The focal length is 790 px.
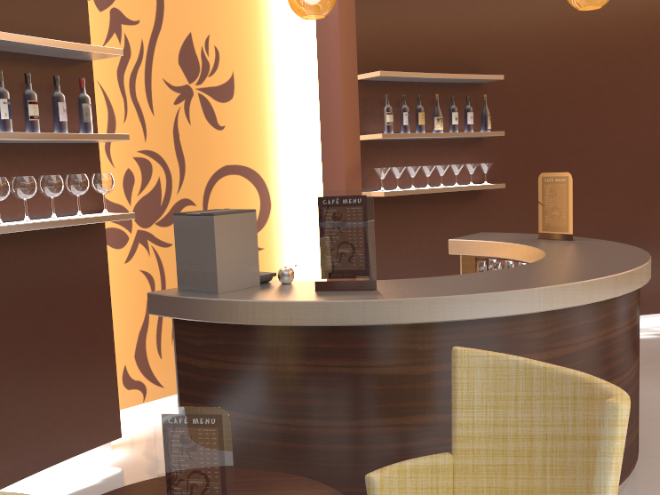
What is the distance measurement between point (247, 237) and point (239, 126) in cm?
282

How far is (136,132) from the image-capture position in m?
5.43

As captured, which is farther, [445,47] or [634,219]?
[634,219]

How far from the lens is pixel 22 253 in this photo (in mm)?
3964

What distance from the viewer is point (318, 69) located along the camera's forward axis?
7218 millimetres

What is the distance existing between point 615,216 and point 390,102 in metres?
2.56

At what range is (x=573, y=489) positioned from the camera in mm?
2276

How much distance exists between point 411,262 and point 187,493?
444 centimetres

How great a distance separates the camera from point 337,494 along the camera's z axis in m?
2.24

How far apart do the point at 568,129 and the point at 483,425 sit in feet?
16.6

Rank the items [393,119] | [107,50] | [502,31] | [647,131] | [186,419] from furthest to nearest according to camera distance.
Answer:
[647,131]
[502,31]
[393,119]
[107,50]
[186,419]

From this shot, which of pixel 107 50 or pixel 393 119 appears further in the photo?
pixel 393 119

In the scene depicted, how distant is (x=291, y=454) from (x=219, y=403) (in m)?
0.38

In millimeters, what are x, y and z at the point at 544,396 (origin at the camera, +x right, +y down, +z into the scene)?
(651, 453, 2386)

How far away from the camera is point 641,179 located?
23.9 ft

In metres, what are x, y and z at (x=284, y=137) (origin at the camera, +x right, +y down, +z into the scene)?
(-0.37, -0.89, 6.42)

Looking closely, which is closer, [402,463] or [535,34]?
[402,463]

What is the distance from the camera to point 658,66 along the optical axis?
23.7 ft

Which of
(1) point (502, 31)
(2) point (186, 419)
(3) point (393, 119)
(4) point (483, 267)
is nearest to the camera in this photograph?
(2) point (186, 419)

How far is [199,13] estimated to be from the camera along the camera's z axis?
5774 mm

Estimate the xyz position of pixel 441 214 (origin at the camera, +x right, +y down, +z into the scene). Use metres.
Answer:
(0.92, -0.27, 6.48)

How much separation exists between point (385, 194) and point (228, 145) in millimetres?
1257

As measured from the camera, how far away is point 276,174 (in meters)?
6.37
